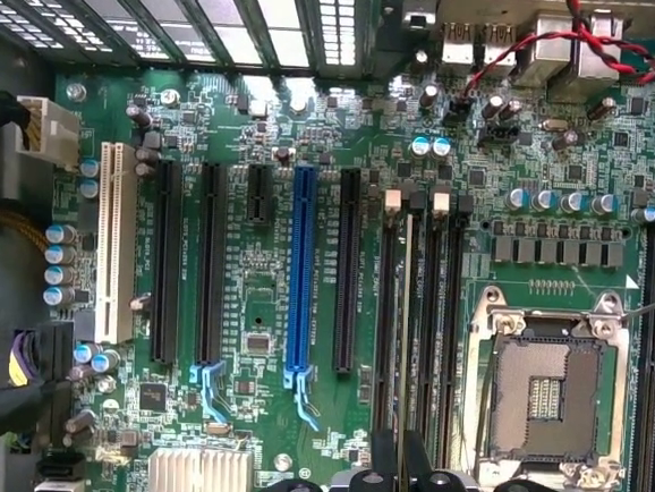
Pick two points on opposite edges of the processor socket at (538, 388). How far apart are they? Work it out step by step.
Physical span ~ 7.8 cm
Edge pixels: (462, 385), (625, 393)
Apparent span = sqrt((625 - 462)**2 + (393 - 385)**2) = 163 px
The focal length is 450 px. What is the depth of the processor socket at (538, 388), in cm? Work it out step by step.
Depth = focal length * physical span / apparent span = 450 * 7.8 / 163 = 21.5 cm
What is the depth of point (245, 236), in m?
0.204
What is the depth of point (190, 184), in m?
0.203
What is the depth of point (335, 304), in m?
0.204
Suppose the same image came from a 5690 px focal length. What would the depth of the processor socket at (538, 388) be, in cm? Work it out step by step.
Depth = focal length * physical span / apparent span = 5690 * 7.8 / 163 = 272.3 cm
